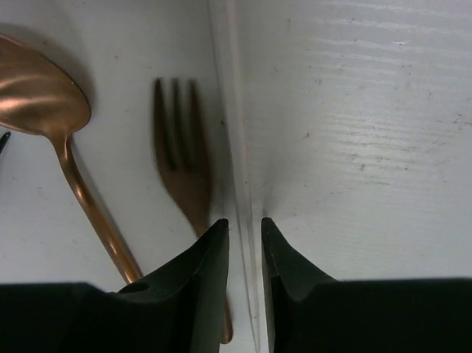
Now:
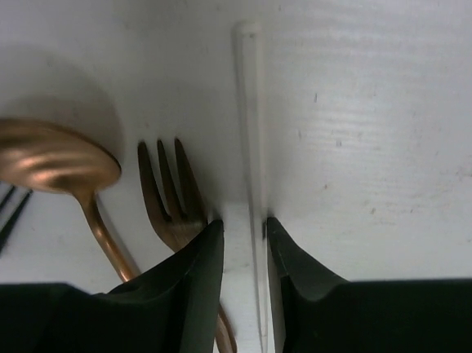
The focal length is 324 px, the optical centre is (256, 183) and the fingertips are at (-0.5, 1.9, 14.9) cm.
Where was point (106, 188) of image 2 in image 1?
[79, 131]
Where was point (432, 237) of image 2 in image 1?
[432, 203]
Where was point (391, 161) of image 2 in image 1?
[379, 104]
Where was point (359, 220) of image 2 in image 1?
[348, 178]
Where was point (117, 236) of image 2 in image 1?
[93, 187]
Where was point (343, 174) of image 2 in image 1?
[326, 120]
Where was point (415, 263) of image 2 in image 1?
[414, 237]
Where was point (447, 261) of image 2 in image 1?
[451, 235]
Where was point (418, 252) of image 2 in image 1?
[417, 222]
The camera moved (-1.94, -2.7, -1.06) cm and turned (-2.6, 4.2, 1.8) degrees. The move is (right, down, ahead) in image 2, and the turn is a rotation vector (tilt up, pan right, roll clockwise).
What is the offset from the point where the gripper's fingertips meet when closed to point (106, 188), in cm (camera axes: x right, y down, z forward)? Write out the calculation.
Same point in image 1: (79, 131)
Lens distortion: small
With the camera's turn undone = (79, 131) rotated by (2.6, -4.2, -1.8) degrees = (43, 119)
Disparity in y = 119 - 188 = -69 px
Pixels from centre = 119 - 183 = -64 px
Depth = (focal length · move down - pixels from centre · move ahead) / disparity = (324 · (-2.7) - (-64) · (-1.06)) / (-69) = (-874.8 - 67.84) / (-69) = -942.64 / (-69) = 13.7 cm
Right of the camera = (x - centre x) · depth / focal length = (106 - 256) · 13.7 / 324 = -6.3 cm
Down from the camera = (y - centre y) · depth / focal length = (188 - 183) · 13.7 / 324 = 0.2 cm
Offset = (right, down, depth) - fingertips = (-6.3, 0.2, 13.7) - (-0.5, 1.9, 14.9) = (-5.8, -1.7, -1.2) cm
Is that point where the fingertips would close? no
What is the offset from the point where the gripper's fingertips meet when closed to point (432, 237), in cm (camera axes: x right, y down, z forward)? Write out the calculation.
Same point in image 1: (432, 203)
Lens distortion: small
With the camera's turn undone = (432, 203) rotated by (2.6, -4.2, -1.8) degrees = (402, 183)
Disparity in y = 183 - 237 = -54 px
Pixels from centre = 183 - 183 = 0 px
Depth = (focal length · move down - pixels from centre · move ahead) / disparity = (324 · (-2.7) - 0 · (-1.06)) / (-54) = (-874.8 - 0) / (-54) = -874.8 / (-54) = 16.2 cm
Right of the camera = (x - centre x) · depth / focal length = (432 - 256) · 16.2 / 324 = 8.8 cm
Down from the camera = (y - centre y) · depth / focal length = (237 - 183) · 16.2 / 324 = 2.7 cm
Offset = (right, down, depth) - fingertips = (8.8, 2.7, 16.2) - (-0.5, 1.9, 14.9) = (9.3, 0.8, 1.3) cm
Is that point where the fingertips would close? no
